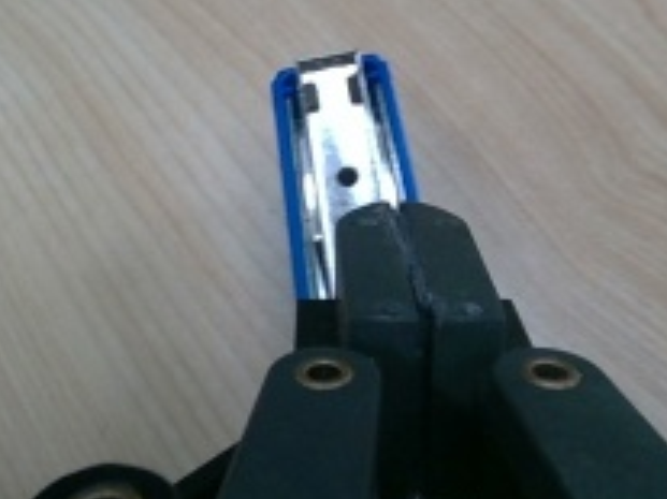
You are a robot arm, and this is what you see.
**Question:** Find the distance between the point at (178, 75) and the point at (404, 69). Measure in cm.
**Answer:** 6.5

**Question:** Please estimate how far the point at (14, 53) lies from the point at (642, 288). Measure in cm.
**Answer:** 19.0

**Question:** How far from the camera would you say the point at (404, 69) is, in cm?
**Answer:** 19.3

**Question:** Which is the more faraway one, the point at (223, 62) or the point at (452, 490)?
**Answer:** point at (223, 62)

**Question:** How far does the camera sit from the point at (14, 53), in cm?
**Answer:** 21.3

